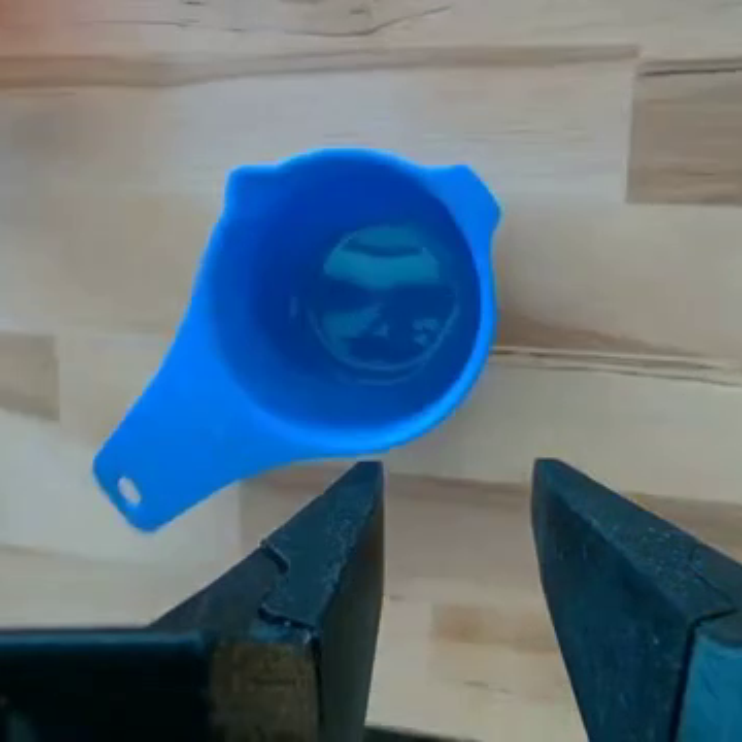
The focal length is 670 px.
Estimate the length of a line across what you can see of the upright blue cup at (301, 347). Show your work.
True size ≈ 7.3 cm
Opposite edges: (192, 296), (446, 415)
Apparent size = √((446 - 192)² + (415 - 296)²) = 280 px
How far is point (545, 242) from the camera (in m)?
0.201
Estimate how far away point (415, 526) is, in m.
0.223
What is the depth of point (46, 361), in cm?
23.9
